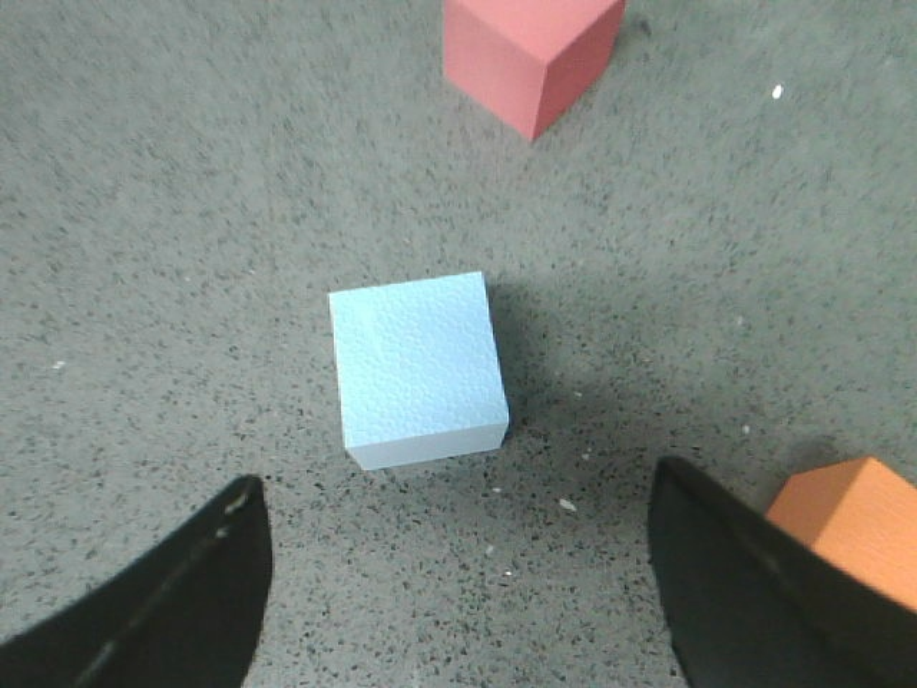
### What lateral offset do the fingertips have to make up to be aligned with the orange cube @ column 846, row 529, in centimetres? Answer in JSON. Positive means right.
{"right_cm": 12.8}

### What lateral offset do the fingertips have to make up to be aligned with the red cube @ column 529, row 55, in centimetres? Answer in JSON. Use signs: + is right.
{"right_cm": 2.8}

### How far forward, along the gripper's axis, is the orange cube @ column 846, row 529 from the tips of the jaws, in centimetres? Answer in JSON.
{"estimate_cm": 10.3}

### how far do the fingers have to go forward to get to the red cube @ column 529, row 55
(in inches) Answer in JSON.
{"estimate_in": 9.2}

